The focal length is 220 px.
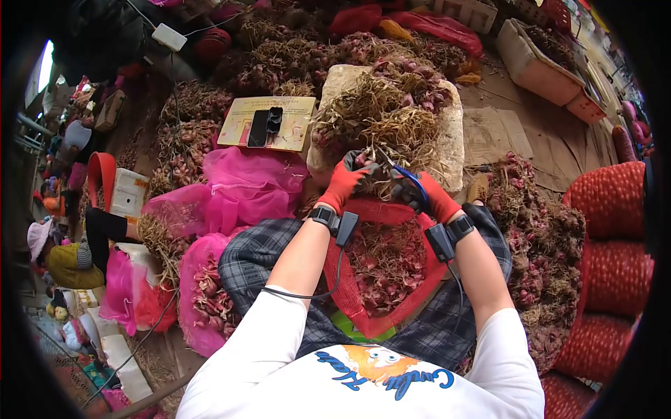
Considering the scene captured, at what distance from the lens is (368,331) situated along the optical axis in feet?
1.51

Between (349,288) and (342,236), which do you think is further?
(349,288)

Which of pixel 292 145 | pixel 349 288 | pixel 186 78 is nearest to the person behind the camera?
pixel 349 288

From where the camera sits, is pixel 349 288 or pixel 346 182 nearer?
pixel 346 182

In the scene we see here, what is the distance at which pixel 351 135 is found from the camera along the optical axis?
1.720 feet

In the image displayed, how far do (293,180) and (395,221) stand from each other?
39.0 cm

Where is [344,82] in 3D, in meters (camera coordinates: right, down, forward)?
(0.037, -0.391, 0.601)

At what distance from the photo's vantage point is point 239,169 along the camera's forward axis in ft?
2.34

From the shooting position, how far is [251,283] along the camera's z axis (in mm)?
401

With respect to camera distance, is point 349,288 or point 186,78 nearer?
point 349,288

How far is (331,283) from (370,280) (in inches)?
4.11

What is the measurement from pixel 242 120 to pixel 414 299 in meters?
0.87

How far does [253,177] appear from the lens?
2.415ft

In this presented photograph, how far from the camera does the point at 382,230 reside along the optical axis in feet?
1.72

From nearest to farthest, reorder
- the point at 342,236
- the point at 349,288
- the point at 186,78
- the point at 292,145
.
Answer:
the point at 342,236 < the point at 349,288 < the point at 292,145 < the point at 186,78

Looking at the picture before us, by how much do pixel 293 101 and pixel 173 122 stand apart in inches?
26.42

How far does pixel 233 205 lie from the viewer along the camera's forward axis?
2.106 ft

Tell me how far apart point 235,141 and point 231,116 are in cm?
14.5

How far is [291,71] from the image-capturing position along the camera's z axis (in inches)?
32.53

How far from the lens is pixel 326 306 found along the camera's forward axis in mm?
753

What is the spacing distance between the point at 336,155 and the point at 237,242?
1.094ft

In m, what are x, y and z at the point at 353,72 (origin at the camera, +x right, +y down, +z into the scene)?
(0.068, -0.432, 0.599)

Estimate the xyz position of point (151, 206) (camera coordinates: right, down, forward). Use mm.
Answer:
(-830, 6, 722)
